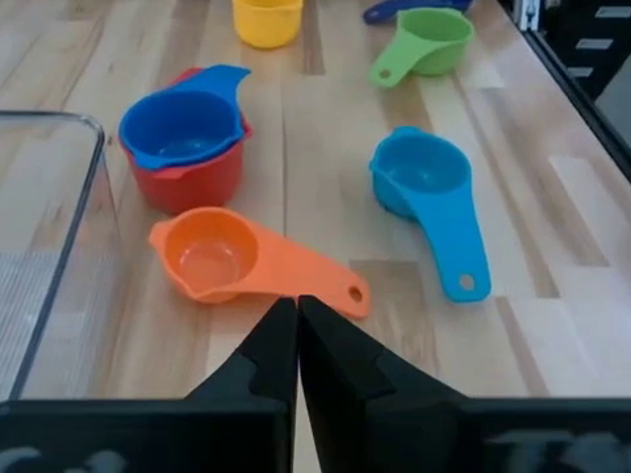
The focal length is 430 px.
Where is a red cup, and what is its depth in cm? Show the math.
Position in the image: (183, 188)
Edges: (135, 179), (241, 158)
Apparent span = sqrt((241 - 135)^2 + (179 - 158)^2) = 108 px
Actual span ≈ 7.2 cm
Distance from the camera = focal length * actual span / apparent span = 430 * 7.2 / 108 = 28.7 cm
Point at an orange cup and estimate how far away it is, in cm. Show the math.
Position in the image: (228, 258)
Edges: (156, 249), (347, 268)
Apparent span = sqrt((347 - 156)^2 + (268 - 249)^2) = 192 px
Actual span ≈ 11.5 cm
Distance from the camera = focal length * actual span / apparent span = 430 * 11.5 / 192 = 25.8 cm
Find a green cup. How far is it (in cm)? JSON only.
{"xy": [426, 47], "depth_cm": 38.4}
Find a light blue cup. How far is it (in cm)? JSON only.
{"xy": [420, 168], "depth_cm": 31.8}
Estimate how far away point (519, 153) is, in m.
0.350
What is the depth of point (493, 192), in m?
0.322
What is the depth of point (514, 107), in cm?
38.9
